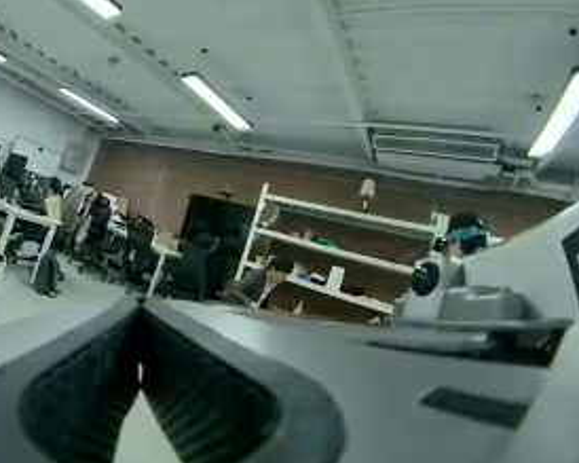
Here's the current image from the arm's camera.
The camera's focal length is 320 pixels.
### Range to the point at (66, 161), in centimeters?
Around 416.3 cm

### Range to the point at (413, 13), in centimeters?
Around 193.5 cm

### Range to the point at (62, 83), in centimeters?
Around 336.7 cm

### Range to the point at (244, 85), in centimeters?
Around 334.1 cm

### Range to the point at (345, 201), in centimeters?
Around 431.5 cm

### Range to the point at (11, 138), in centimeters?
Around 324.7 cm

